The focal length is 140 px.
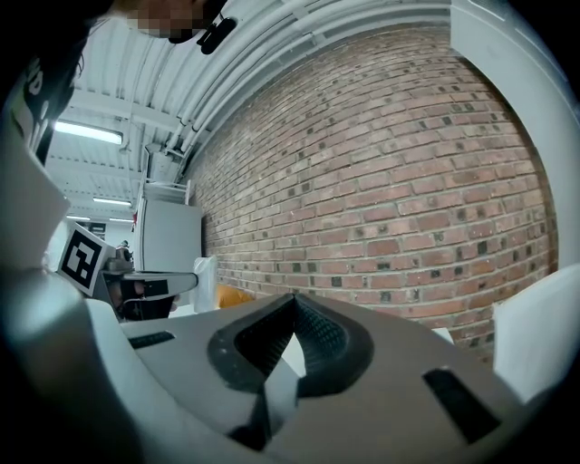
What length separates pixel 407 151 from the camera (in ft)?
1.20

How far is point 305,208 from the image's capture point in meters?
0.59

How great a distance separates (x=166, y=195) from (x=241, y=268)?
1678 millimetres

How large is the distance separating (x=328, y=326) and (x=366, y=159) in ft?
1.86

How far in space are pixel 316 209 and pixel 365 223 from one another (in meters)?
0.20

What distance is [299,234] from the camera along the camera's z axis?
23.98 inches

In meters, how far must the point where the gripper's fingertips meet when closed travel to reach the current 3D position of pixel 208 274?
0.14

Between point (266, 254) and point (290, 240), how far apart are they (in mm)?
171

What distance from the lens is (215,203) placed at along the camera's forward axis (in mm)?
1130

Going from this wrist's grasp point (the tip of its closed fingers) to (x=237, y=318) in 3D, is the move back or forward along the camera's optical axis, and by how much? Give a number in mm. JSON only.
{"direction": "back", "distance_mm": 40}

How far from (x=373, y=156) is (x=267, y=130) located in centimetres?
70.1

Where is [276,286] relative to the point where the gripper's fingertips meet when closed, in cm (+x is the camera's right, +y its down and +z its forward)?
(-7.3, 24.4, 55.9)

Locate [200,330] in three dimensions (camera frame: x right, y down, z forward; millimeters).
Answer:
(-45, 50, 51)

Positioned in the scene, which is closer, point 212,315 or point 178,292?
point 212,315

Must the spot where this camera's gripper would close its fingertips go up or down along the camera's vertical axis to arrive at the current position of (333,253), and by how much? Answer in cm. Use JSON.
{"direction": "down", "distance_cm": 4.2}

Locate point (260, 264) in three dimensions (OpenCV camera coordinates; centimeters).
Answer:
(-17.9, 19.8, 74.1)

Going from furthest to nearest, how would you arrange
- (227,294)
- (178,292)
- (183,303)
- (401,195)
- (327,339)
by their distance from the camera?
(183,303)
(227,294)
(401,195)
(178,292)
(327,339)

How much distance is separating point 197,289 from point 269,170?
28.04 inches

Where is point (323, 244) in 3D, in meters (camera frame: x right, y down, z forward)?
(0.126, 0.062, 0.540)

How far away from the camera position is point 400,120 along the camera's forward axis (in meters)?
0.37

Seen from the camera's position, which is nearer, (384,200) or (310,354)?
(310,354)

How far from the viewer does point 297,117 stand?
65.8 cm

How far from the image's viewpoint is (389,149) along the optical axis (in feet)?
1.33

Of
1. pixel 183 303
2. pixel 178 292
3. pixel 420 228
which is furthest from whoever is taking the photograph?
pixel 183 303

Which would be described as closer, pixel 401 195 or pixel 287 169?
pixel 401 195

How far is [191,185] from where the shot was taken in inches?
67.17

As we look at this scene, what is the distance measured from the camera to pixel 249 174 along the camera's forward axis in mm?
856
